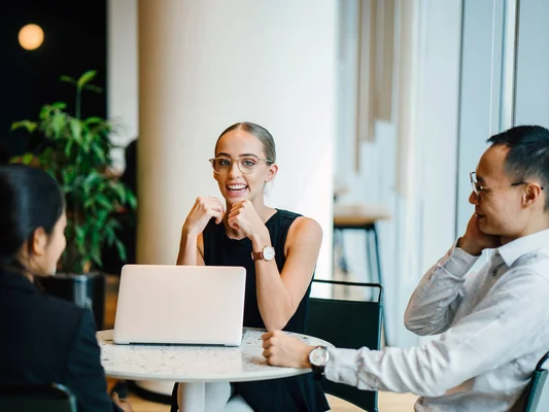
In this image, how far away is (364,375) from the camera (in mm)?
1566

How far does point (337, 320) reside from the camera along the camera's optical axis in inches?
93.2

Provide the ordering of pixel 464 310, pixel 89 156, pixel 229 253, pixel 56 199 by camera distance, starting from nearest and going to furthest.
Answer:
1. pixel 56 199
2. pixel 464 310
3. pixel 229 253
4. pixel 89 156

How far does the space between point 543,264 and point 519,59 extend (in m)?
1.26

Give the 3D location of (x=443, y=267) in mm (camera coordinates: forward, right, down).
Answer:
(1842, 445, 162)

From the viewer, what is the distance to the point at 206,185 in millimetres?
3463

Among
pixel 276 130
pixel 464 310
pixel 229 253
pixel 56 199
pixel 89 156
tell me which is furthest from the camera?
pixel 89 156

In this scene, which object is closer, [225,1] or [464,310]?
[464,310]

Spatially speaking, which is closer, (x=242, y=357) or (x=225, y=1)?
(x=242, y=357)

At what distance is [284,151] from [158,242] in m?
0.83

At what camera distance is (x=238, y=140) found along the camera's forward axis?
2.17 meters

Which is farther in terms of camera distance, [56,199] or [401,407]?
[401,407]

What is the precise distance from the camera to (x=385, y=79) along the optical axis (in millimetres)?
5786

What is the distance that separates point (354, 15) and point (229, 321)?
5.64 meters

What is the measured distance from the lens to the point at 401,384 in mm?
1533

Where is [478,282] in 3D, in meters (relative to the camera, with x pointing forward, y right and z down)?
(1.87, 0.55, 0.21)

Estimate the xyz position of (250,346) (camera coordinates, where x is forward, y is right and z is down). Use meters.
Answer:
(1.80, -0.06, 0.36)

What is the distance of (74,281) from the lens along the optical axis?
4.69 metres

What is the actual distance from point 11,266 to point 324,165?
219 cm

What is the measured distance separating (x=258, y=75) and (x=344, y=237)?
4.18m

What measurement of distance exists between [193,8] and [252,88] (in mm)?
496

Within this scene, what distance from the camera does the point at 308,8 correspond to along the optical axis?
11.0 ft

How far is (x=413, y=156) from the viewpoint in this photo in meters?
4.81
